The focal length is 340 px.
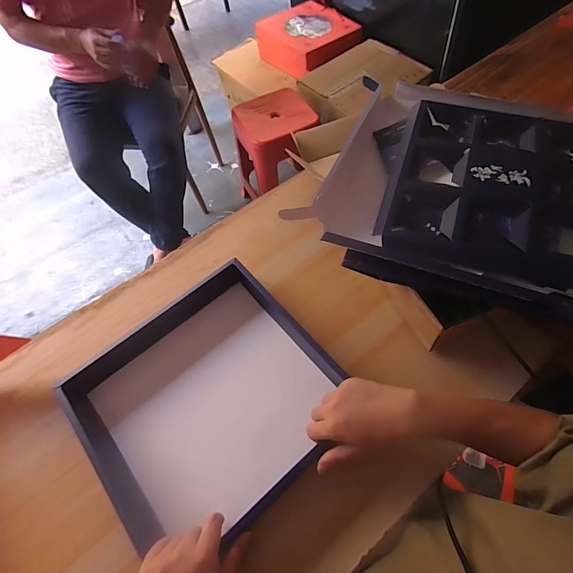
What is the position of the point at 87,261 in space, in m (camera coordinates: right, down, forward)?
(-1.028, -0.126, 1.946)

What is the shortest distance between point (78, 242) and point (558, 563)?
2267 mm

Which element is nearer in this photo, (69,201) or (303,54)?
(303,54)

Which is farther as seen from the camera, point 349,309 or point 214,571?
point 349,309

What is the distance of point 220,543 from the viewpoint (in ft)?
1.340

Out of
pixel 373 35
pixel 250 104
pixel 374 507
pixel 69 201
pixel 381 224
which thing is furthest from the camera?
pixel 69 201

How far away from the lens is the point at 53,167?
8.095 feet

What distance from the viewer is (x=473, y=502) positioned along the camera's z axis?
0.386 m

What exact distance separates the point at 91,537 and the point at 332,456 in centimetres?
36.4

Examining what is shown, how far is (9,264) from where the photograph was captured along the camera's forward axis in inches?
79.46

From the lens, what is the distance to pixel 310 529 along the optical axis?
17.43 inches

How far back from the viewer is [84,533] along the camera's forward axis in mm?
505

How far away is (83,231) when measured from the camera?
2046mm

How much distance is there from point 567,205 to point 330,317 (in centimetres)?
41.4

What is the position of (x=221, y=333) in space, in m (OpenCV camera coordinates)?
(-0.112, 0.087, 0.632)

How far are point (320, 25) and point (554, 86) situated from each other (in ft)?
4.675

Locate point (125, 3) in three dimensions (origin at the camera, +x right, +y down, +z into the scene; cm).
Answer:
(-59.5, -106.5, 143.2)

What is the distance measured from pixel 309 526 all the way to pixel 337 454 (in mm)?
107

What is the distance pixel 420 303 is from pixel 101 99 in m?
1.547

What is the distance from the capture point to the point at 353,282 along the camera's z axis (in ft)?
2.043

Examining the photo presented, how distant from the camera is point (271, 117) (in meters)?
1.493

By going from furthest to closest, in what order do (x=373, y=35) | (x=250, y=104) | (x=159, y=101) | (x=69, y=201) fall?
(x=69, y=201), (x=373, y=35), (x=250, y=104), (x=159, y=101)

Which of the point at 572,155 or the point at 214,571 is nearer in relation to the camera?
the point at 214,571
